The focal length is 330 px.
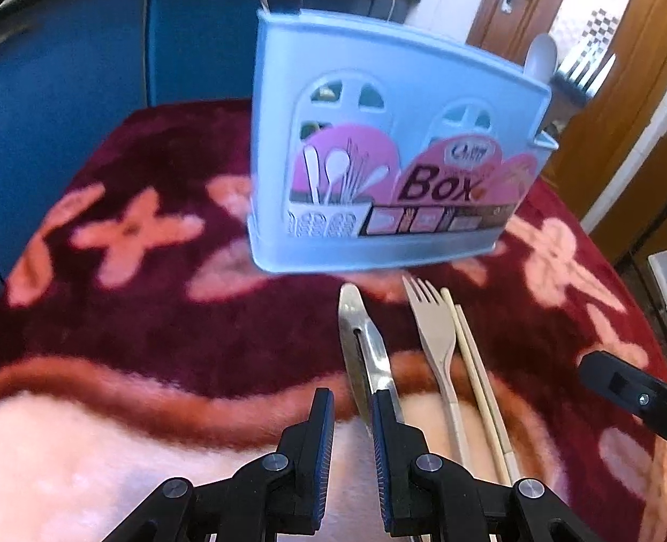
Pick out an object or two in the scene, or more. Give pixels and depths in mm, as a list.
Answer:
- metal peeler [362, 342]: 155 mm
- light blue utensil box [389, 144]: 143 mm
- beige fork [437, 342]: 160 mm

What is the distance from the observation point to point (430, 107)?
0.431ft

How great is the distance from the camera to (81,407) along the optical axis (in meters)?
0.110

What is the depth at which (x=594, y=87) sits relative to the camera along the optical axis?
0.115 m

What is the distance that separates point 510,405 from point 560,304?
115mm

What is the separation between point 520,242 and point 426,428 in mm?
203

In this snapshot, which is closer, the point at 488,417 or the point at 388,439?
the point at 388,439

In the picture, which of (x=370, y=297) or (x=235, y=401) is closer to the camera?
(x=235, y=401)

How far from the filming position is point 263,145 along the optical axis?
141mm

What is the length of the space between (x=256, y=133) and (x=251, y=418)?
0.129m

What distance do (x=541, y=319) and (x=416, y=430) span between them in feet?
0.536

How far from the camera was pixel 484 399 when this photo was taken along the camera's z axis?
0.144 m

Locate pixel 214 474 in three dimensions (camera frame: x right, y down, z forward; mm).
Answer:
(-49, 79, 107)

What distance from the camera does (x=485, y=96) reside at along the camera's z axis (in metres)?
0.130

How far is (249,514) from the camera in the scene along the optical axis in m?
0.056

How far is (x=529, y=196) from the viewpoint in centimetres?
33.6

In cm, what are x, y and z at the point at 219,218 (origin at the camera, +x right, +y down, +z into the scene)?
(-7.9, -3.8, 22.0)

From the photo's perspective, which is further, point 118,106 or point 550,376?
point 118,106
